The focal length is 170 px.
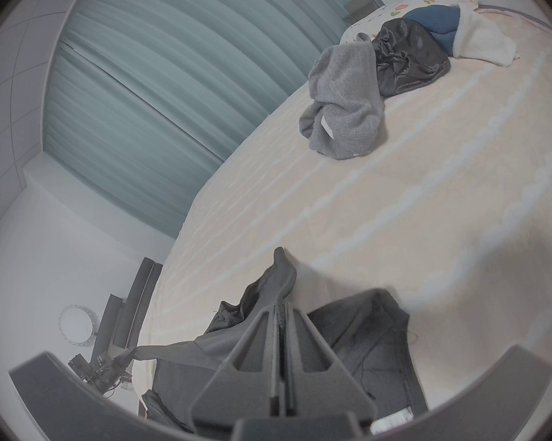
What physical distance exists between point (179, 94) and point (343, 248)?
1.620m

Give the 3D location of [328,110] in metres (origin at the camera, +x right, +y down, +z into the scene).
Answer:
(0.078, -0.162, 0.218)

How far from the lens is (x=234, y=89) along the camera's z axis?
1.088m

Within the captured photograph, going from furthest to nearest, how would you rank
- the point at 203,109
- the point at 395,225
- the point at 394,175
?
the point at 203,109
the point at 394,175
the point at 395,225

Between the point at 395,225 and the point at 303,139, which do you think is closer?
the point at 395,225

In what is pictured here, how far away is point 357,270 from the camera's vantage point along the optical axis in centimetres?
14.4

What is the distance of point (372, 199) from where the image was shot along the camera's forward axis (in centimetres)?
16.9

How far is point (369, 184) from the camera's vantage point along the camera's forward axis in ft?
0.597

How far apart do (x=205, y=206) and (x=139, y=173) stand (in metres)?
1.478

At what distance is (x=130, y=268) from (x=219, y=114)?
7.231 ft

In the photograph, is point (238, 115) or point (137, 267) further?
point (137, 267)

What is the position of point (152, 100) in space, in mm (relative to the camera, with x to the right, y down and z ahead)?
(-1046, -1017, 1046)

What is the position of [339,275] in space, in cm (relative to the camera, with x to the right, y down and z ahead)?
(6.1, 5.3, 15.5)

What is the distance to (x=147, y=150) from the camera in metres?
1.382

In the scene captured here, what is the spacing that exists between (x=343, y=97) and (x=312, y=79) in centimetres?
10.7

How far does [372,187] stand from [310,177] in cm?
11.6

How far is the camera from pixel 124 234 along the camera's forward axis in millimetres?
1807

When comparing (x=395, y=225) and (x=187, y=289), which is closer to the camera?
(x=395, y=225)

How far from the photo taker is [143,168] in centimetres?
152.1

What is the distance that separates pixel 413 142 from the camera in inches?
6.20

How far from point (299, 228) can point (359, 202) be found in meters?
0.086

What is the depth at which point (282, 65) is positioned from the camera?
3.189 feet

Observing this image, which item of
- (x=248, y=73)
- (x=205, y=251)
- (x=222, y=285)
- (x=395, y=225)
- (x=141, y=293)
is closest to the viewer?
(x=395, y=225)
